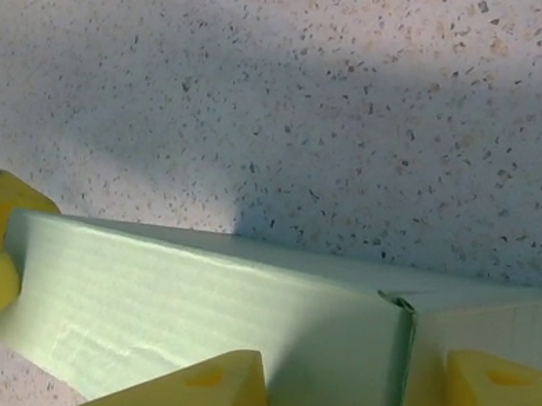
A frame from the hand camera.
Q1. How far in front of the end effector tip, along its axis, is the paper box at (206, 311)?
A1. 1.9cm in the pointing direction.

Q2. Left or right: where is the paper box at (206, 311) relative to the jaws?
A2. Left, judging by the image.

